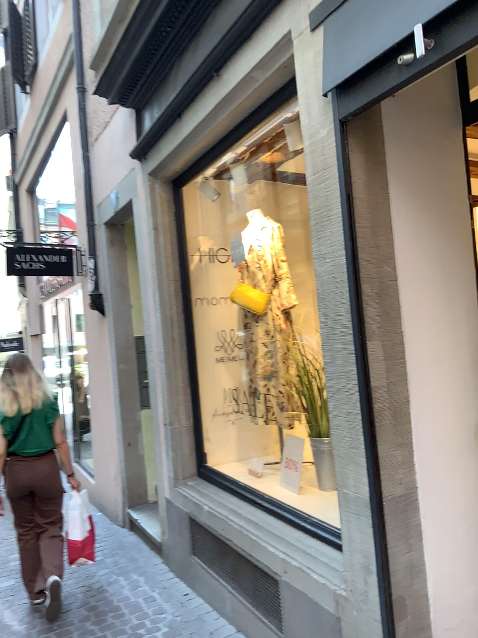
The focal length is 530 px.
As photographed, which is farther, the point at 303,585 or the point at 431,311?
the point at 303,585

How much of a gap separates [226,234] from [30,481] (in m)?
2.07

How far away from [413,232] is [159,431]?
2336mm

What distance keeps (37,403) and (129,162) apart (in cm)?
187

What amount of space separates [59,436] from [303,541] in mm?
1873

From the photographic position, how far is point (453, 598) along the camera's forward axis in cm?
191

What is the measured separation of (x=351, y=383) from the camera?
5.97 feet

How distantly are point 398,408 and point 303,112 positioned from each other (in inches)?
43.6

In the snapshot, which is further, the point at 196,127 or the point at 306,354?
the point at 306,354

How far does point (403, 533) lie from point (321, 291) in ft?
2.91

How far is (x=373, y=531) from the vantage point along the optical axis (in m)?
1.80

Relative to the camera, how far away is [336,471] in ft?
6.33

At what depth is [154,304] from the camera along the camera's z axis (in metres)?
3.59

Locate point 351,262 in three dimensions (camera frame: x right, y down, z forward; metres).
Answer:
(0.37, -0.19, 1.79)

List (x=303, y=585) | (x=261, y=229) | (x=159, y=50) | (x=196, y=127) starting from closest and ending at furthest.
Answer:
(x=303, y=585) → (x=196, y=127) → (x=159, y=50) → (x=261, y=229)

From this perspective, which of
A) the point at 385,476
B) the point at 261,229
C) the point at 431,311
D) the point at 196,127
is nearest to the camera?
the point at 385,476

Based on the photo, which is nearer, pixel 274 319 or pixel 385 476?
pixel 385 476

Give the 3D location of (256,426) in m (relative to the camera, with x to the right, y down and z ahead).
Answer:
(0.12, 0.78, 3.79)

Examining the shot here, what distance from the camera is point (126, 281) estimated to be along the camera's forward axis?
15.9 ft

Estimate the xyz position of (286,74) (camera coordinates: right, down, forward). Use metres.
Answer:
(0.19, -0.99, 2.18)

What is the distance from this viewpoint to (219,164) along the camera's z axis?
3.23 meters

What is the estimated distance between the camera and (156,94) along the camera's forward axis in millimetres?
3291

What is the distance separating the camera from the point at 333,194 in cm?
184
